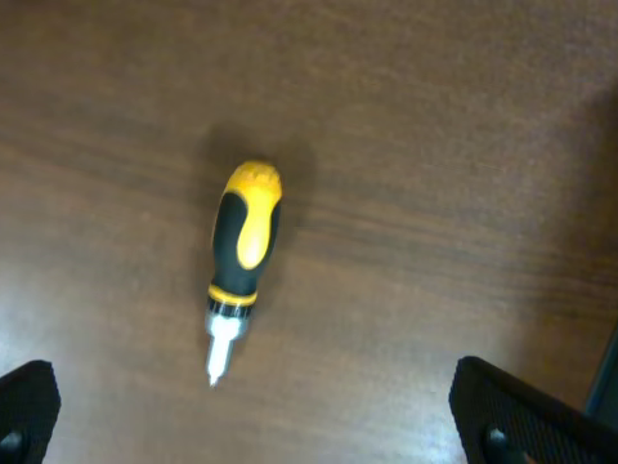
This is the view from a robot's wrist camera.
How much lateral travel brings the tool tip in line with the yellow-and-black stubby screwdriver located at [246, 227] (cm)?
0.4 centimeters to the left.
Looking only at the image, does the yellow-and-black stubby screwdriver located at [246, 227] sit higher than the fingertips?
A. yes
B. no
A.
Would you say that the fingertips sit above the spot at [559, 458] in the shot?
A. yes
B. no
A.
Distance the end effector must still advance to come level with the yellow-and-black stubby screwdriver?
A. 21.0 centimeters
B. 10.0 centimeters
B.
